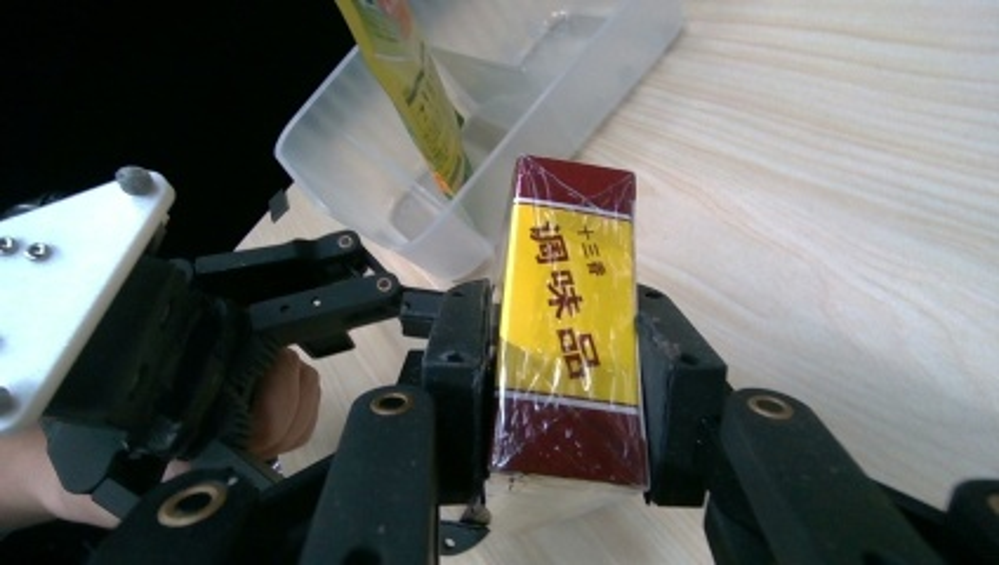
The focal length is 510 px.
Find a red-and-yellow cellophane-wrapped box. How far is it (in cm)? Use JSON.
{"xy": [571, 427], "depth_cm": 7.6}
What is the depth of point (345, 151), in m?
0.35
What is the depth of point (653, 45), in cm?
29.1
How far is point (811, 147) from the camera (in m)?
0.22
